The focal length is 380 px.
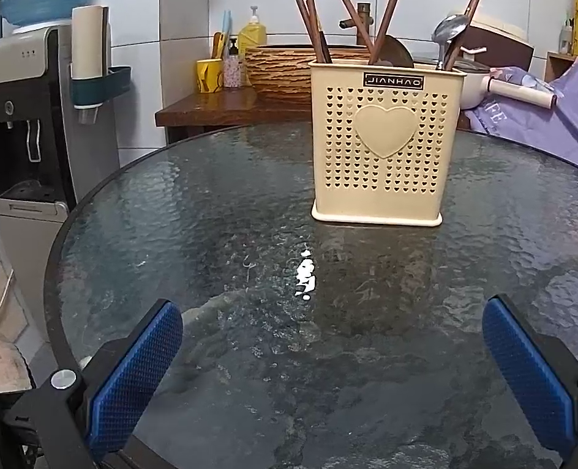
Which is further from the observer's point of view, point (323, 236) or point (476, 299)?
point (323, 236)

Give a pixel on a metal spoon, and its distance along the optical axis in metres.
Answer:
[450, 30], 0.317 metres

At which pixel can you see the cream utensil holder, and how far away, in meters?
(386, 147), 0.328 meters

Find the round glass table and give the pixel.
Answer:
(187, 208)

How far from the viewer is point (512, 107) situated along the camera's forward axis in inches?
30.54

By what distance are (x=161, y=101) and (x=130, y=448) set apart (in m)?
0.94

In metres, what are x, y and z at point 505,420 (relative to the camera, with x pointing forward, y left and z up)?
(0.169, -0.118, -0.111)

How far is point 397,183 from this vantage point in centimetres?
34.9

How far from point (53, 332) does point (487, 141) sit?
738 millimetres

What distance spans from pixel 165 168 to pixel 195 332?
0.34 meters

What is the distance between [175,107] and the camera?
93.1 cm

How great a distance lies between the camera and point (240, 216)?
39.9 cm

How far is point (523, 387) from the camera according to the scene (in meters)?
0.08

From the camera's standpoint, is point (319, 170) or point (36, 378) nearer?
point (319, 170)

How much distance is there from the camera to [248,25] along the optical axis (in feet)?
3.66

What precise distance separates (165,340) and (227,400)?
11.6cm

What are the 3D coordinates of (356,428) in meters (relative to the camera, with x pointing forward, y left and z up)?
(0.182, -0.033, -0.106)

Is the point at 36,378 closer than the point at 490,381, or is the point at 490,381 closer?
the point at 490,381

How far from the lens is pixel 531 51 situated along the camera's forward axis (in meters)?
0.90

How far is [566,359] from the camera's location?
0.07 m
